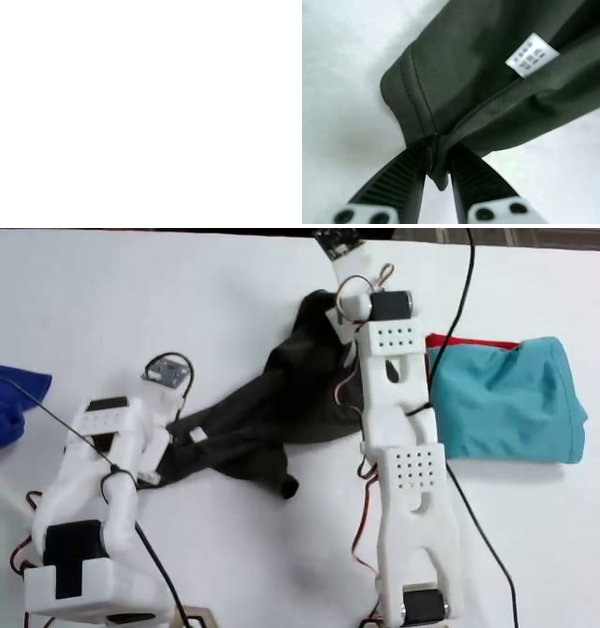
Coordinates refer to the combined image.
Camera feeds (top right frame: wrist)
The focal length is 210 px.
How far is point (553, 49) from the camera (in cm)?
9.8
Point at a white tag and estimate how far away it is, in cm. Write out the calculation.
Position in the image: (531, 55)
Endpoints: (519, 46), (541, 67)
Span in the image = sqrt((541 - 519)**2 + (67 - 46)**2) = 30 px
Real span ~ 1.5 cm
Distance from the camera = focal length * real span / span in the image = 210 * 1.5 / 30 = 10.5 cm
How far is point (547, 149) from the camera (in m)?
0.13
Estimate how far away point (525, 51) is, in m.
0.10
